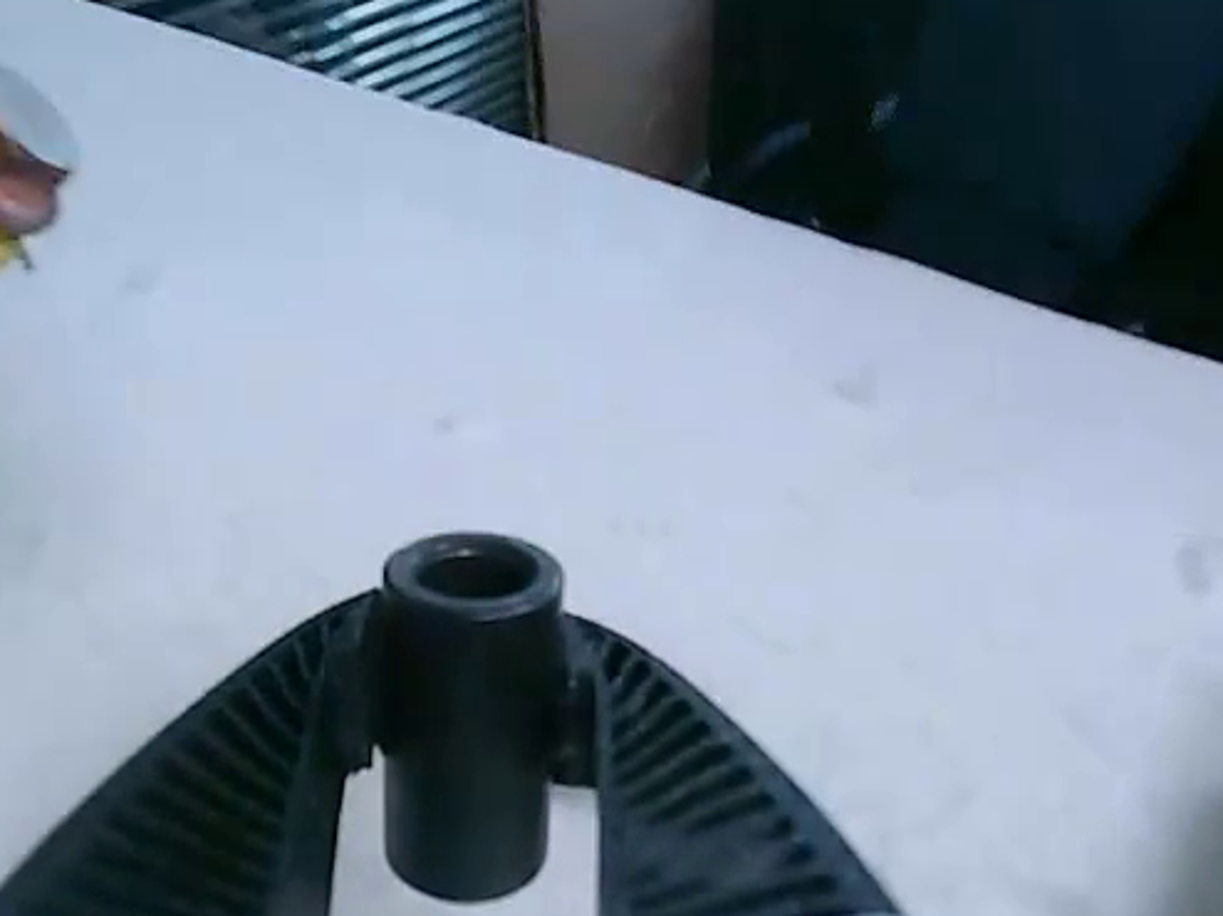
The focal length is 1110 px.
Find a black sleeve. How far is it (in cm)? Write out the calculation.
Location: (471, 719)
Edge pixels: (466, 533), (466, 902)
Apparent span = 902 - 533 = 369 px
Physical span ≈ 4.2 cm
Distance from the camera = focal length * physical span / apparent span = 1110 * 4.2 / 369 = 12.6 cm
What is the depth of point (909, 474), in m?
0.349
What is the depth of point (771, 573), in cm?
31.3
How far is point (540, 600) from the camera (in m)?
0.117
